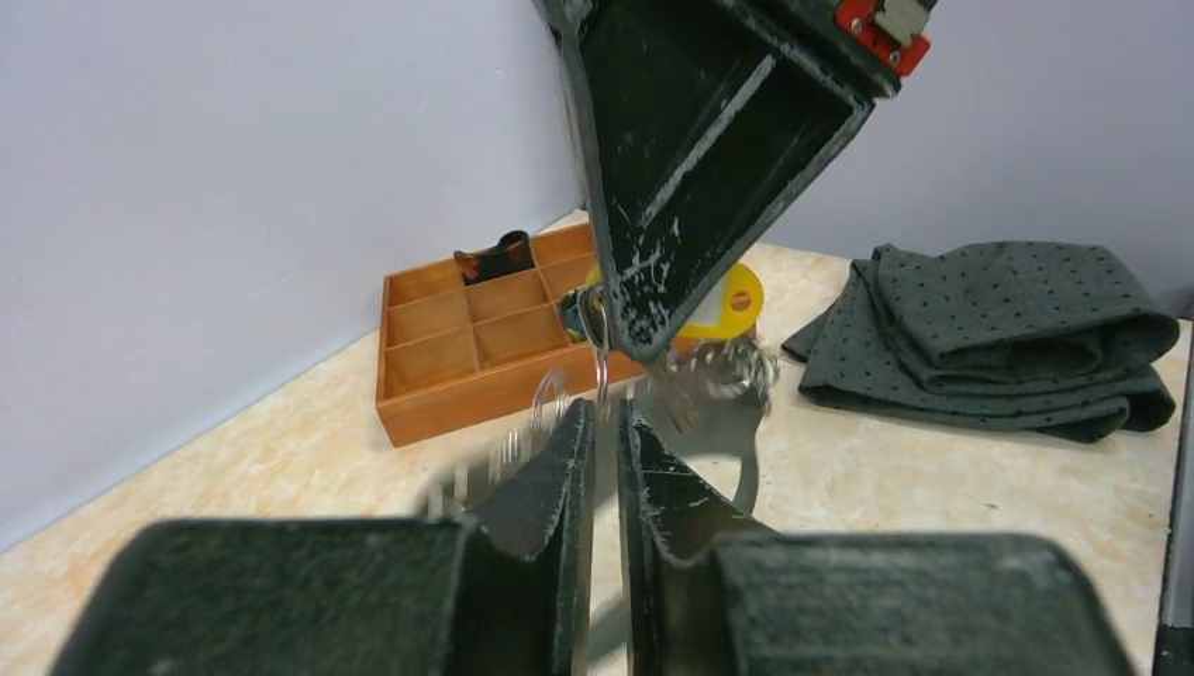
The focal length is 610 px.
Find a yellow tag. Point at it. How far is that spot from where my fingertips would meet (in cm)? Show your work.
Where the fingertips would meet: at (606, 417), depth ≈ 14.9 cm
Yellow tag: at (727, 313), depth ≈ 16.2 cm
Ahead = object depth - fingertip depth = 16.2 - 14.9 = 1.3 cm
Right of the fingertips ≈ 3.2 cm
Down from the fingertips ≈ -2.6 cm
Total distance = √(ahead² + right² + down²) = √(1.3² + 3.2² + (-2.6)²) = 4.3 cm
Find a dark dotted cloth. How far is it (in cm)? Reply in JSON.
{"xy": [993, 337], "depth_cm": 45.0}
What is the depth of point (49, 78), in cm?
47.0
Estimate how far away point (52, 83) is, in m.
0.47
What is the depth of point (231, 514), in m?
0.49
